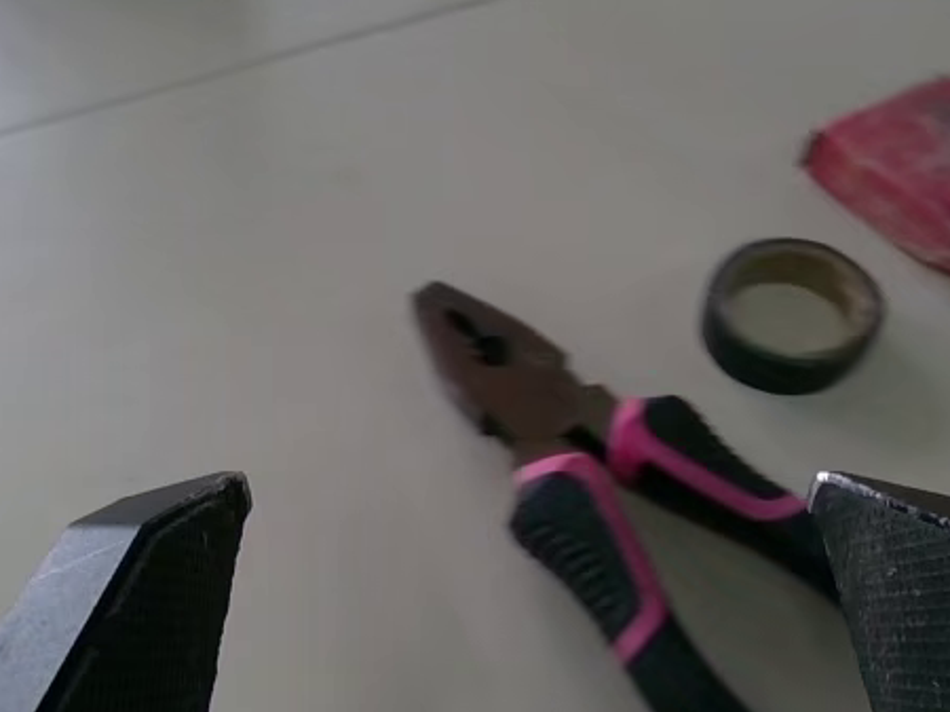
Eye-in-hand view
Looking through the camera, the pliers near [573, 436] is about 17.9 cm away.
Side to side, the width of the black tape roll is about 3.8 cm.
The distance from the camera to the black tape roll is 20.9 cm.
